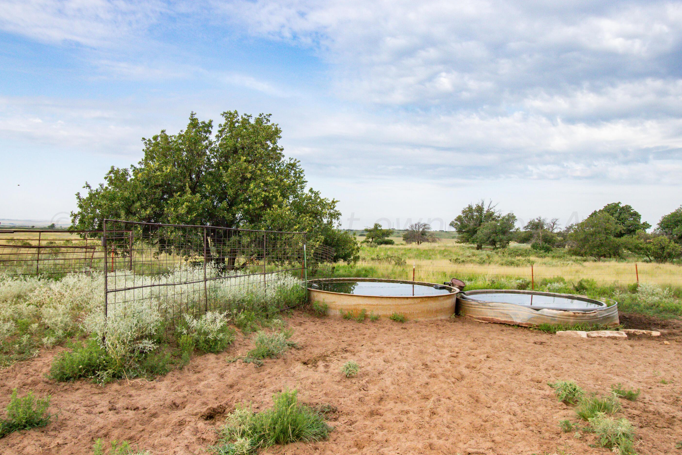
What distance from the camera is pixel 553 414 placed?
164 inches

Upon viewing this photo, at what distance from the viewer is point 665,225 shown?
2829cm

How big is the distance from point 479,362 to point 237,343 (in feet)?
13.0

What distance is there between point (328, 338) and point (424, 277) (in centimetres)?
751

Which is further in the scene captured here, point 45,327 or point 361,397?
point 45,327

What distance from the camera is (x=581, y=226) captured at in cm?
2968

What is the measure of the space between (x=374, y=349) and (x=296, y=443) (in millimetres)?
3194

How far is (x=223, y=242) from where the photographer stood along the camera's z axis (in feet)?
36.2

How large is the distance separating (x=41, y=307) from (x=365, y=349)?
18.9ft

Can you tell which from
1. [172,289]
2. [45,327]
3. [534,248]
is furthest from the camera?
[534,248]

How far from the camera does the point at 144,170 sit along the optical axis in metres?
11.5

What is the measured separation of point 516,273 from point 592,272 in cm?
429

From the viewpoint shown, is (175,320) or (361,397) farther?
(175,320)

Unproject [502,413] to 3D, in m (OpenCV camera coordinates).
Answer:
(1.79, 2.07, 4.21)

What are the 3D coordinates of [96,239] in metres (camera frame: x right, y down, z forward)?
(-7.37, 0.36, 11.39)

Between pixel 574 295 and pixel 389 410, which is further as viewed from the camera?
pixel 574 295

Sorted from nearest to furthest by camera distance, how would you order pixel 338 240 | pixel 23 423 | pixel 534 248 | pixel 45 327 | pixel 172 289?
pixel 23 423 → pixel 45 327 → pixel 172 289 → pixel 338 240 → pixel 534 248

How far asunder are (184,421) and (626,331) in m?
8.73

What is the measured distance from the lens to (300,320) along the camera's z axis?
8.56m

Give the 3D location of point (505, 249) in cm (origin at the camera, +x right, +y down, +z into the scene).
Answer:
(1460, 197, 3375)

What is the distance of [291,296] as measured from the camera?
925 cm

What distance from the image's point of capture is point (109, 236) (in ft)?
20.2

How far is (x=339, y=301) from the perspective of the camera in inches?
361
